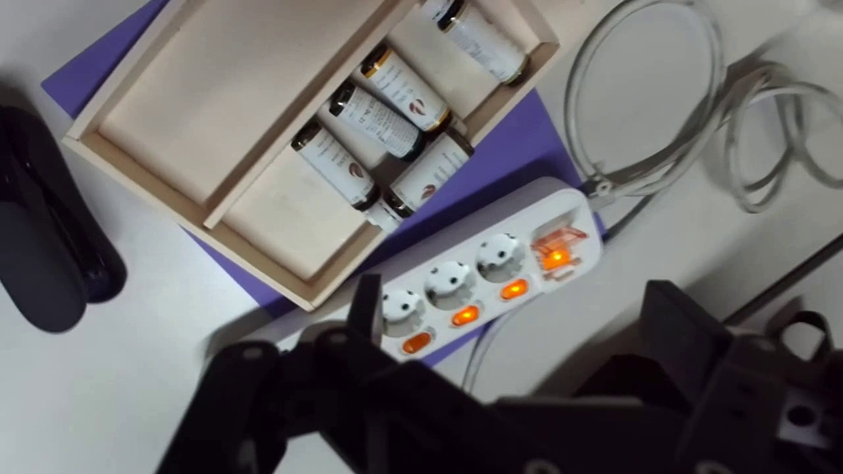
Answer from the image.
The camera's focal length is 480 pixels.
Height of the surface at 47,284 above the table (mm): 53
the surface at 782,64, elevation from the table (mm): 0
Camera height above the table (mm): 336
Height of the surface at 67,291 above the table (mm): 52
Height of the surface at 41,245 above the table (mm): 50
